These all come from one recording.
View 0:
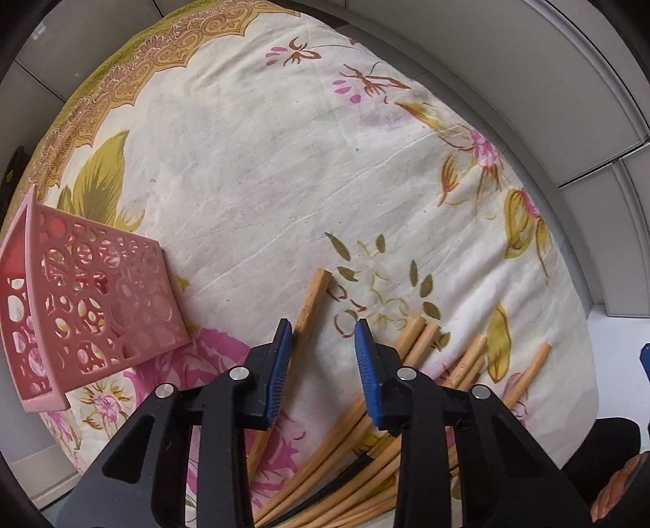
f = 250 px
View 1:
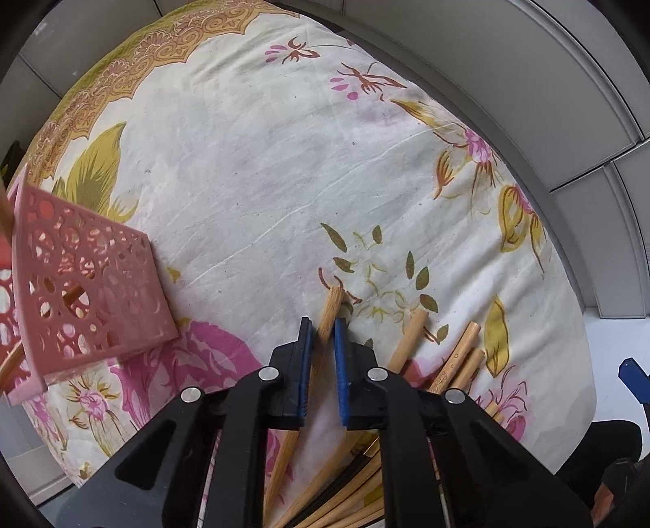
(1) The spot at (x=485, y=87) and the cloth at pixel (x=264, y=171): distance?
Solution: 557 millimetres
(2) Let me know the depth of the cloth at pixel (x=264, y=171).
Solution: 136 millimetres
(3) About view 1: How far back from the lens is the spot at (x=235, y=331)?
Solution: 126 millimetres
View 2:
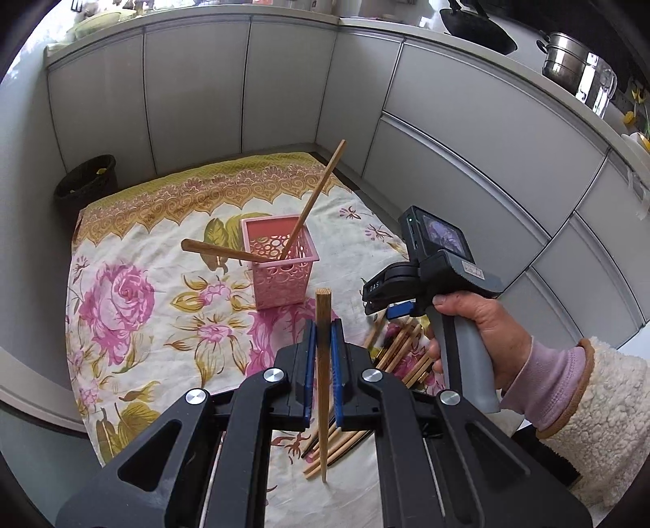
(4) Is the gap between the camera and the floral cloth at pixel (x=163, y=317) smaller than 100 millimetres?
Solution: no
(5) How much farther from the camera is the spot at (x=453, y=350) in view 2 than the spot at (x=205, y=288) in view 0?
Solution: 45 millimetres
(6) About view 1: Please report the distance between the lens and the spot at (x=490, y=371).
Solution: 124 millimetres
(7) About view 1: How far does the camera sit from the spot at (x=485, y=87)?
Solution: 356 millimetres
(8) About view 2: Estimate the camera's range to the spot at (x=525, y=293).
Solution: 585 millimetres
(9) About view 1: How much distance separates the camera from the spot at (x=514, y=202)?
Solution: 137 millimetres
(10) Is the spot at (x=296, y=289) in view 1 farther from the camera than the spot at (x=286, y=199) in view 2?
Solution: no
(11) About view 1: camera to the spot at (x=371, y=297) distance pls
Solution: 129 millimetres
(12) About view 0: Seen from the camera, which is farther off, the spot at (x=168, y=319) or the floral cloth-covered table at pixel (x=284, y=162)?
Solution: the floral cloth-covered table at pixel (x=284, y=162)
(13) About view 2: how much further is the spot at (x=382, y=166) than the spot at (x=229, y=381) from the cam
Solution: 663 millimetres
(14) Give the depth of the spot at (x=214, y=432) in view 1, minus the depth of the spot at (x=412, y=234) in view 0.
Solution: -72 millimetres
